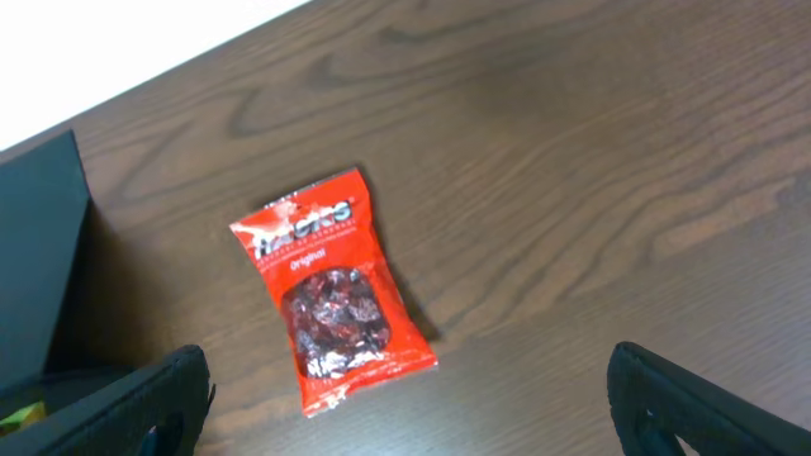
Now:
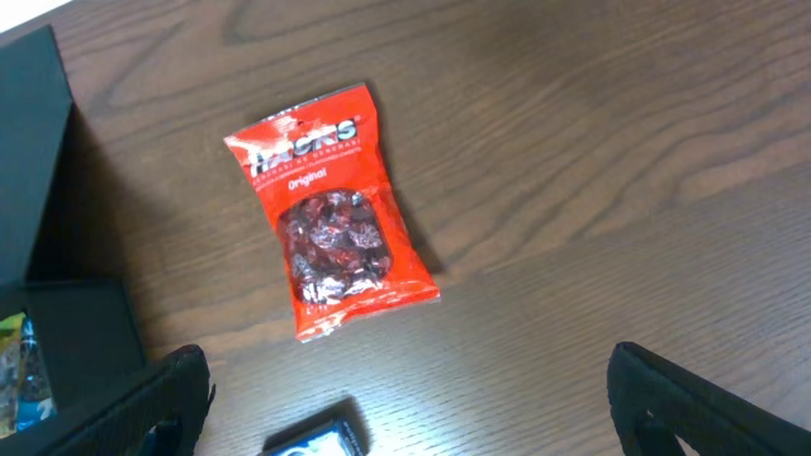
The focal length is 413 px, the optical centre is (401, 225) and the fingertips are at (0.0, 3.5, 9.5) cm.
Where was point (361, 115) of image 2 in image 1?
[355, 197]
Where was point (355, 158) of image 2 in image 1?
[351, 238]
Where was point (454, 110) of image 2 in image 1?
[439, 187]
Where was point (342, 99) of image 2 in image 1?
[337, 183]
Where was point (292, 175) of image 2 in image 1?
[293, 256]
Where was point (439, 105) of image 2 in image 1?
[425, 183]
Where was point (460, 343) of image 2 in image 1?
[461, 409]
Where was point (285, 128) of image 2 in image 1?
[286, 213]
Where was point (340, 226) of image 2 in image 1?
[340, 302]
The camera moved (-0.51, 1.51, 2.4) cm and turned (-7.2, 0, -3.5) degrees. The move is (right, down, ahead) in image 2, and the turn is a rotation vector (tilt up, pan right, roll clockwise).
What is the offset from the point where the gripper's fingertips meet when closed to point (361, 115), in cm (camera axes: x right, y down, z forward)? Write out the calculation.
In image 1: (355, 197)
Lens distortion: small
With the camera's turn undone = (355, 197) rotated by (7.2, 0, 3.5) degrees = (358, 141)
Disparity in y = 141 − 115 = 26 px
Pixels from centre = 141 − 225 = -84 px
Depth = (focal length × move down − pixels from centre × move ahead) / disparity = (413 × 1.51 − (-84) × 2.4) / 26 = (623.63 − (-201.6)) / 26 = 825.23 / 26 = 31.7 cm
Right of the camera = (x − centre x) × depth / focal length = (361 − 401) × 31.7 / 413 = -3.1 cm
Down from the camera = (y − centre y) × depth / focal length = (115 − 225) × 31.7 / 413 = -8.4 cm
Offset = (right, down, depth) − fingertips = (-3.1, -8.4, 31.7) − (0.0, 3.5, 9.5) = (-3.1, -11.9, 22.2) cm
Between the fingers? no
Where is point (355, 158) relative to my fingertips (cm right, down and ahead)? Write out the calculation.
In image 1: (351, 238)
Lens distortion: small
With the camera's turn undone = (351, 238) rotated by (7.2, 0, 3.5) degrees = (352, 183)
Disparity in y = 183 − 158 = 25 px
Pixels from centre = 183 − 225 = -42 px
Depth = (focal length × move down − pixels from centre × move ahead) / disparity = (413 × 1.51 − (-42) × 2.4) / 25 = (623.63 − (-100.8)) / 25 = 724.43 / 25 = 29.0 cm
Right of the camera = (x − centre x) × depth / focal length = (355 − 401) × 29.0 / 413 = -3.2 cm
Down from the camera = (y − centre y) × depth / focal length = (158 − 225) × 29.0 / 413 = -4.7 cm
Offset = (right, down, depth) − fingertips = (-3.2, -4.7, 29.0) − (0.0, 3.5, 9.5) = (-3.2, -8.2, 19.5) cm
Between the fingers? no
